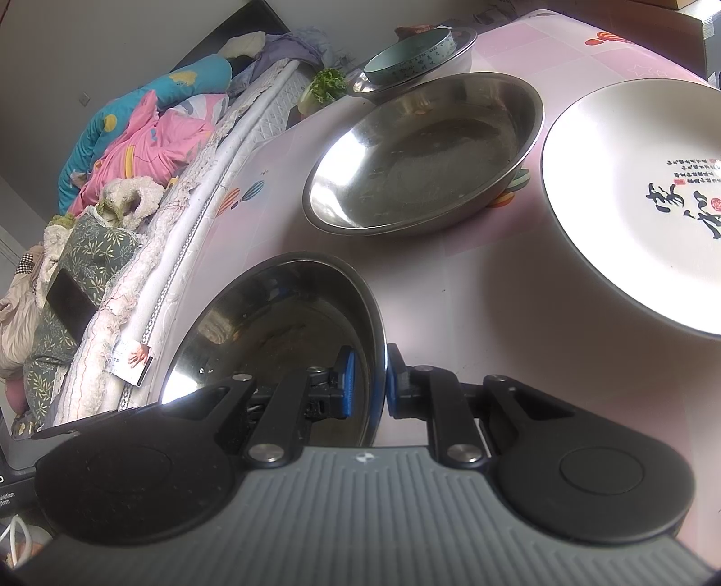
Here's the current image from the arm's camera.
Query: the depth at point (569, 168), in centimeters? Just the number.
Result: 15.0
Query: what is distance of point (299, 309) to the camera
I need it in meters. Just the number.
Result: 0.201
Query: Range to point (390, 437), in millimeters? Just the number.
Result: 143
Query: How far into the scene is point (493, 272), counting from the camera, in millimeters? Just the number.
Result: 175
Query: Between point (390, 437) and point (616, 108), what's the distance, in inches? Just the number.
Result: 9.4
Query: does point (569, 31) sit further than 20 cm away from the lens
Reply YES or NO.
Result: YES
